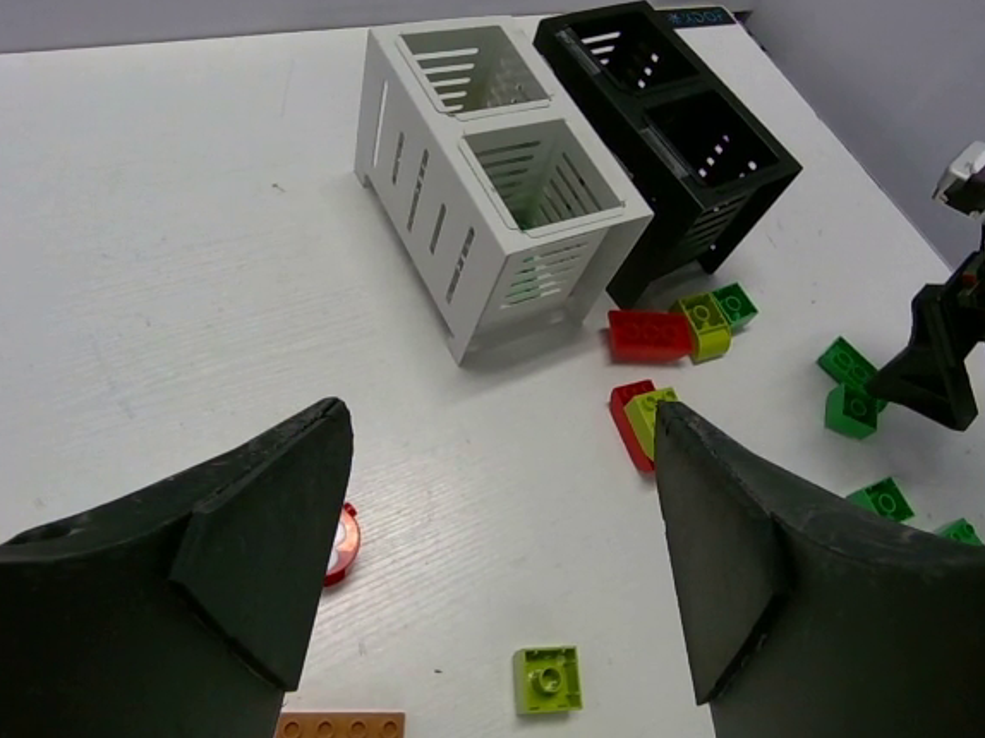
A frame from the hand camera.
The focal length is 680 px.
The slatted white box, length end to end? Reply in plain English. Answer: close to 234 mm
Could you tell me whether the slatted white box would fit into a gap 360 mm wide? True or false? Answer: True.
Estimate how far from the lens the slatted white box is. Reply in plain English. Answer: It's 407 mm away.
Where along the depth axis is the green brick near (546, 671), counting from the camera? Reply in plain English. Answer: About 372 mm.
